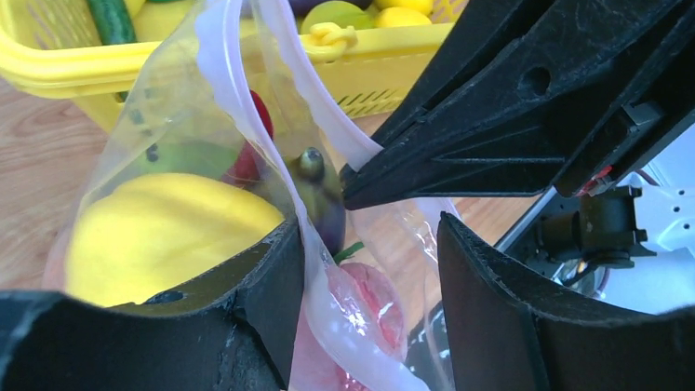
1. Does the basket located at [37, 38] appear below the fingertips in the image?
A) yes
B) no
B) no
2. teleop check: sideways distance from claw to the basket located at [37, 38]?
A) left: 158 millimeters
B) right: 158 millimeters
A) left: 158 millimeters
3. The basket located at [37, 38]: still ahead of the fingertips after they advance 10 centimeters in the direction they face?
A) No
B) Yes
A) No
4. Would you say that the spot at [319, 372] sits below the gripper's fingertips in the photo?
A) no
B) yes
B) yes
